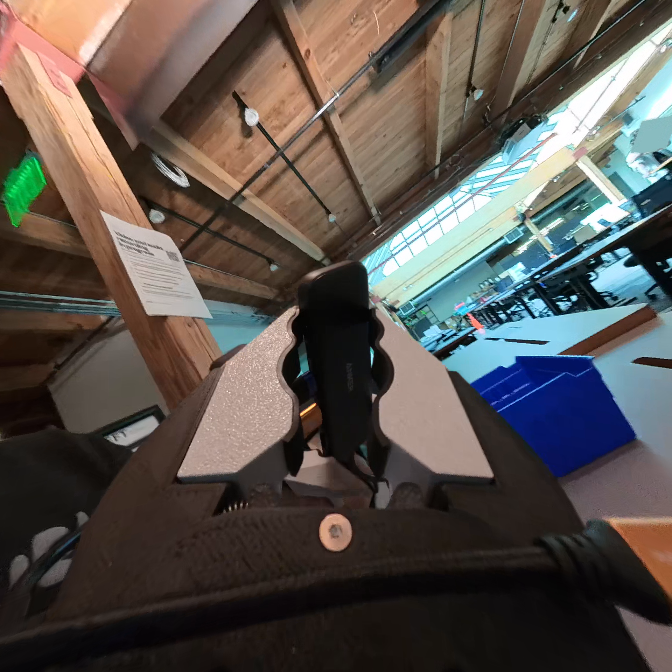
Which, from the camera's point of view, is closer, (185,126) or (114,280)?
(114,280)

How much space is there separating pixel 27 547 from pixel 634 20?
7.592 meters

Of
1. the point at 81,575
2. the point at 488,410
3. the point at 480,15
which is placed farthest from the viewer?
the point at 480,15

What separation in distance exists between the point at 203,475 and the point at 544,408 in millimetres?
395

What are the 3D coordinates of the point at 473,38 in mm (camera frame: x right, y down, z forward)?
(1557, -3370, 3195)

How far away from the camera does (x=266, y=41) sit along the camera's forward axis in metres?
2.150

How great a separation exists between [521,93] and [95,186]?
5.957 metres

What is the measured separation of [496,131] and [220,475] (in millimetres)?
6414

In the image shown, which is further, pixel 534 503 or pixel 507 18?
pixel 507 18

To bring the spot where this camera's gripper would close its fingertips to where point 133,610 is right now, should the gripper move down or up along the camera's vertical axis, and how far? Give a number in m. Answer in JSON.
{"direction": "down", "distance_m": 0.054}

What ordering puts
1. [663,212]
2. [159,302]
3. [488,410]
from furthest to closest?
1. [663,212]
2. [159,302]
3. [488,410]

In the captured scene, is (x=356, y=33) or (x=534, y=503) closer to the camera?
(x=534, y=503)

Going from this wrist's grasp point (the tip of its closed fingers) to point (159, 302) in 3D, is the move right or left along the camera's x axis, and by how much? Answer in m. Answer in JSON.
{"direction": "left", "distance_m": 0.602}

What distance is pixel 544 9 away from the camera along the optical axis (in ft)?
9.974

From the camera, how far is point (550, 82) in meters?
4.349

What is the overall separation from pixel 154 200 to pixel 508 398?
3403 millimetres

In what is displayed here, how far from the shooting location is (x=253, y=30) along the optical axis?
205.1 cm

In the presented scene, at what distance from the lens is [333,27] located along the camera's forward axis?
7.640ft

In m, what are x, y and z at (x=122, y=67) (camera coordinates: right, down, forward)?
(-0.980, -1.236, 1.295)

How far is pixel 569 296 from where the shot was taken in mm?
3938

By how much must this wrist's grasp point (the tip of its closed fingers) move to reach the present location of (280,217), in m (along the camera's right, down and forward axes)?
(-0.774, -1.633, 3.756)

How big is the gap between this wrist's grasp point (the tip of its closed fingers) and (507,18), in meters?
5.132

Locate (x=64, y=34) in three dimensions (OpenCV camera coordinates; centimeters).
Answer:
(-119.0, -132.4, 123.7)

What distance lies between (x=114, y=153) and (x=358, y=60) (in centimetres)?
232.4

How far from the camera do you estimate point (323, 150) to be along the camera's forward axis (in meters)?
3.411

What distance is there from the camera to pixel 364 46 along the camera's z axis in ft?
8.514

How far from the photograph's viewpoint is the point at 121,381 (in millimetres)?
3508
